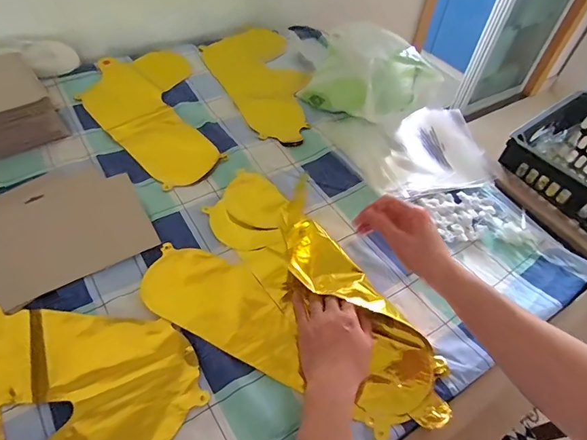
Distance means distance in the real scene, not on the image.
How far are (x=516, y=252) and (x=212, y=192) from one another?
0.481 meters

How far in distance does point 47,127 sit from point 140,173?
0.554 ft

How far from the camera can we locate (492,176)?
0.676 m

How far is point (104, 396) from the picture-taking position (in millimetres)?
406

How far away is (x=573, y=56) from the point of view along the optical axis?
6.883ft

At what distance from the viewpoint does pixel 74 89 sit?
74.5 centimetres

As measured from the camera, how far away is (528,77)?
7.050 feet

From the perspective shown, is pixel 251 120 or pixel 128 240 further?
pixel 251 120

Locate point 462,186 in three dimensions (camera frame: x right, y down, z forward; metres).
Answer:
(0.293, -0.058, 0.654)

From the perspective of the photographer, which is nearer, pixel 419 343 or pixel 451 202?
pixel 419 343

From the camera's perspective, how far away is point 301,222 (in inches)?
22.57

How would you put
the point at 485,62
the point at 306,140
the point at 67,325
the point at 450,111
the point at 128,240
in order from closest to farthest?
1. the point at 67,325
2. the point at 128,240
3. the point at 306,140
4. the point at 450,111
5. the point at 485,62

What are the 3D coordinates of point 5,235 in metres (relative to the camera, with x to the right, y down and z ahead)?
(-0.393, 0.021, 0.537)

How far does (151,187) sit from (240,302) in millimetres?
250

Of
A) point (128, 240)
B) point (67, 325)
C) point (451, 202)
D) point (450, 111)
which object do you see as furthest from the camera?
point (450, 111)

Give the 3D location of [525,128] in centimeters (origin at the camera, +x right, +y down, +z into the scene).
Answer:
(44.0, -17.3, 70.9)

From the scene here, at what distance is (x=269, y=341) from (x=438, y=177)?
0.408 m

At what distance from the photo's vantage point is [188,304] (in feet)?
1.552

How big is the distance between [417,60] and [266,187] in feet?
1.268

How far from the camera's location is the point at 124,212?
22.29 inches

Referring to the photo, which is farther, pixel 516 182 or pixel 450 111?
pixel 450 111

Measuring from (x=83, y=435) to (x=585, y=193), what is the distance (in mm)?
793

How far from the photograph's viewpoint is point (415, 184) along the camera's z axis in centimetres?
63.9
